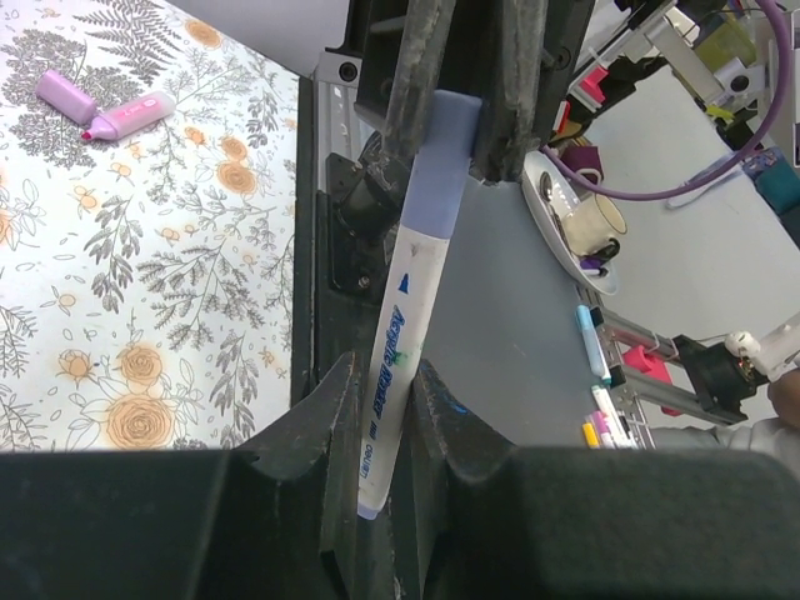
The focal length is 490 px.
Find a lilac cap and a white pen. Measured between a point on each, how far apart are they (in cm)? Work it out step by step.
Lilac cap: at (453, 125), depth ≈ 8.3 cm
White pen: at (403, 300), depth ≈ 11.4 cm
Gap in the image plane ≈ 3.1 cm
Depth gap = 11.4 − 8.3 = 3.1 cm
Straight-line distance = √(gap in the image plane² + depth gap²) = √(3.1² + 3.1²) = 4.4 cm
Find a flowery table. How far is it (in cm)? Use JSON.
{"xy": [125, 313], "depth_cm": 34.7}
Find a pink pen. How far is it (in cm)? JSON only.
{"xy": [134, 115], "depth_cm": 42.2}
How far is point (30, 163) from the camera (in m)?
0.359
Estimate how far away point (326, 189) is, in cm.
54.8
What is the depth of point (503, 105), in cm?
7.7
